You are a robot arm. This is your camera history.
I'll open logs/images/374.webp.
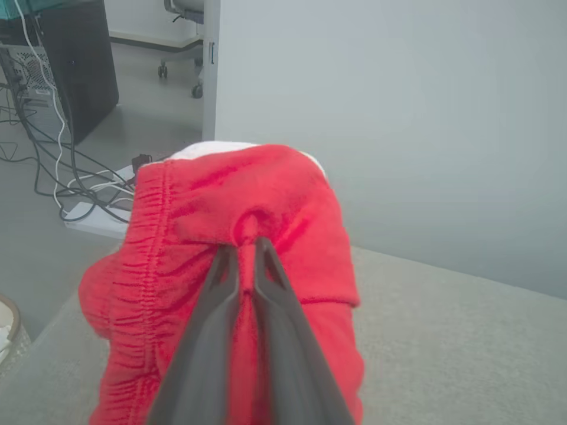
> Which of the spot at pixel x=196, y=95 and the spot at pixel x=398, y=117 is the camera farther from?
spot at pixel x=196, y=95
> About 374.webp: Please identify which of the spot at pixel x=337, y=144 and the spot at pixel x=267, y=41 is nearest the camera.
spot at pixel x=267, y=41
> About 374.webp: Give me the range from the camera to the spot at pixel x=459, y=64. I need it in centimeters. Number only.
47.6
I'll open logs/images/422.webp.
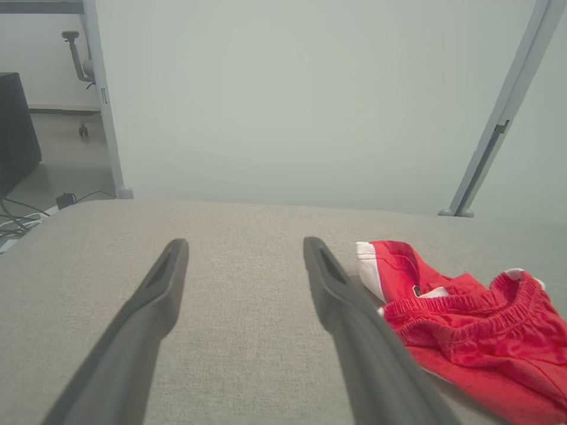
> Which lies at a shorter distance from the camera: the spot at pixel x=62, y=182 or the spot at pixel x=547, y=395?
spot at pixel x=547, y=395
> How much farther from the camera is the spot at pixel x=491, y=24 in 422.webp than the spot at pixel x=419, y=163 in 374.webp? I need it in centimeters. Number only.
10.0
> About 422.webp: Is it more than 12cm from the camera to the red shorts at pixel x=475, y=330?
yes
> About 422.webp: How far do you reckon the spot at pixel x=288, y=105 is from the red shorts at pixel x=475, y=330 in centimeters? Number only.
62.2
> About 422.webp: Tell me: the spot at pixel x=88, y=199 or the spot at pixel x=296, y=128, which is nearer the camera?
spot at pixel x=296, y=128
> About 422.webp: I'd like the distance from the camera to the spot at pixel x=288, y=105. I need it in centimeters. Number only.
73.7
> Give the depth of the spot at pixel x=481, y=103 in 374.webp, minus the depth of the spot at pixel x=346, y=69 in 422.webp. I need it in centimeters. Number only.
-20.4
